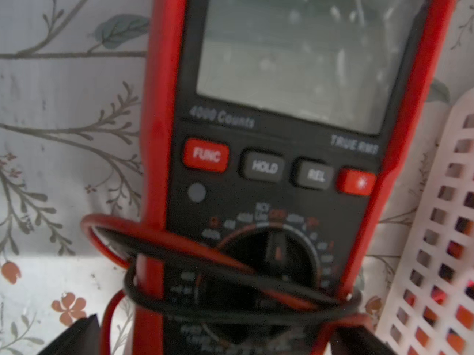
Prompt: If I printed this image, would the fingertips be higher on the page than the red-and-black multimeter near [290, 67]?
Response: no

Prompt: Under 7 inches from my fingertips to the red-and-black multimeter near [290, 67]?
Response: yes

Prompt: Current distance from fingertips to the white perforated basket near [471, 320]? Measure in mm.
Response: 101

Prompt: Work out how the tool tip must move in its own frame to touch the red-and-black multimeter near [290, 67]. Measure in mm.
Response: 21 to the right; 86 up; 11 forward

